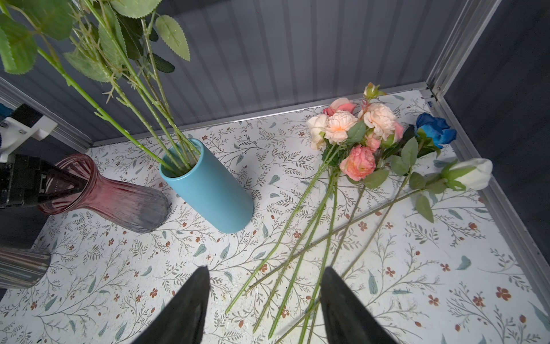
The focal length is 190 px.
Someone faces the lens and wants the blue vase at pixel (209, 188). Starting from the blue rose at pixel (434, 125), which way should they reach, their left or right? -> Right.
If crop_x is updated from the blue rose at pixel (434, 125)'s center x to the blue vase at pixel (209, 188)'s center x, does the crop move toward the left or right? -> Left.
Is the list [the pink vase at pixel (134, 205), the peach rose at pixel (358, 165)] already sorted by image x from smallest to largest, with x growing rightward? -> Yes.
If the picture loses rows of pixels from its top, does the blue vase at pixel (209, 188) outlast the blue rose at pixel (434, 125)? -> Yes.
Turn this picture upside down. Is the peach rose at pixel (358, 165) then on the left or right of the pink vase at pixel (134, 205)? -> Left.
